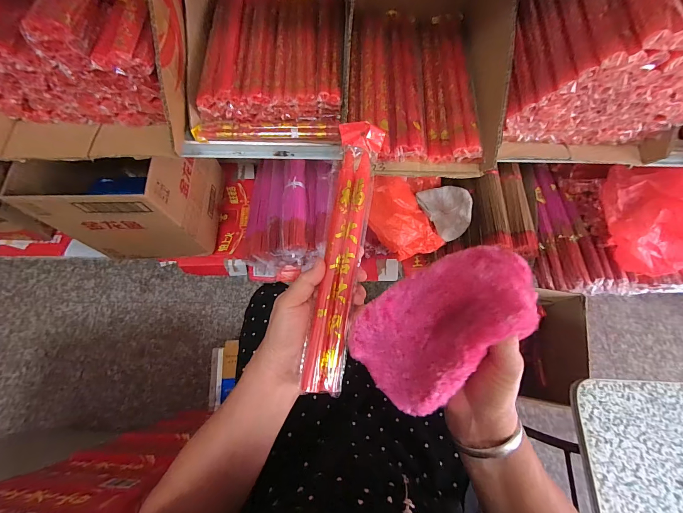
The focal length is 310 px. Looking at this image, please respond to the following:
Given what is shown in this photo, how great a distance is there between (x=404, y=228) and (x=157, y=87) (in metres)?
0.623

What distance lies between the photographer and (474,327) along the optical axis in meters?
0.204

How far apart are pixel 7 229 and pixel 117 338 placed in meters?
0.588

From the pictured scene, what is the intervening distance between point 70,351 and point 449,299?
165.3 cm

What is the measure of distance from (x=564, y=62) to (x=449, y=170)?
0.708 feet

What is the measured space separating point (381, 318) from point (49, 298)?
5.961 ft

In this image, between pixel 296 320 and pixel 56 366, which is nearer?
pixel 296 320

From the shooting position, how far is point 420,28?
2.060 feet

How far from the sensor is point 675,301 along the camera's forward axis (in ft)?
3.820

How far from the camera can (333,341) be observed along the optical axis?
30.2 cm

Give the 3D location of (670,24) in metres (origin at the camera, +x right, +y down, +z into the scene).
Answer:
(0.414, -0.291, 0.387)

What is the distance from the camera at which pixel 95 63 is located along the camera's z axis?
17.92 inches

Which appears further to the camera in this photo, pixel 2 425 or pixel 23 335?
pixel 23 335

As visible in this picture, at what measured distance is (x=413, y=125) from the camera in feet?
1.745

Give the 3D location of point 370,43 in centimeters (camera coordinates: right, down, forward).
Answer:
(5.5, -41.0, 59.1)

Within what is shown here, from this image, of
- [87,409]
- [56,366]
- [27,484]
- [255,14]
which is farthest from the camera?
[56,366]

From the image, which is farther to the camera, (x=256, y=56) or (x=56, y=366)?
(x=56, y=366)

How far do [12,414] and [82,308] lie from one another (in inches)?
20.10

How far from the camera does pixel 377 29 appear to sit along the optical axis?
0.603 metres

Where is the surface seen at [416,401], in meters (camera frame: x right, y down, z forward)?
(0.059, 0.116, 0.245)

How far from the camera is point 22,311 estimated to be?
1436 millimetres

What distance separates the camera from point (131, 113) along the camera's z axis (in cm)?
55.6

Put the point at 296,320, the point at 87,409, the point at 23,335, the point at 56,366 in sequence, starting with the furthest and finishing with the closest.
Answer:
the point at 23,335
the point at 56,366
the point at 87,409
the point at 296,320
